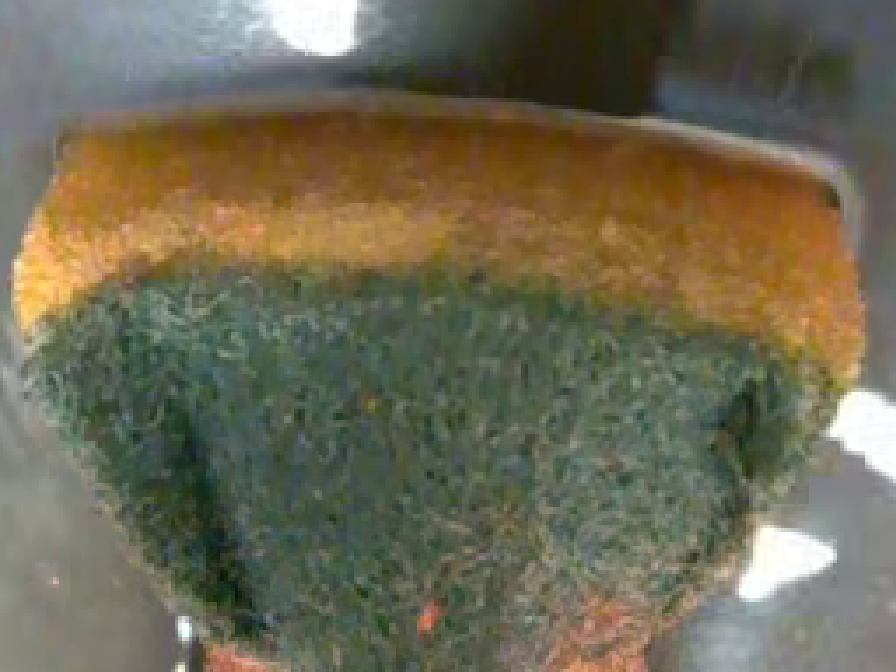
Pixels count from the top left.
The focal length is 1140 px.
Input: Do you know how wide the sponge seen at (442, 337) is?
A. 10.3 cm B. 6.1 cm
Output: B
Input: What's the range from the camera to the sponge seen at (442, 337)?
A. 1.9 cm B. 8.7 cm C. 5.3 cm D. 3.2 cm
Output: B
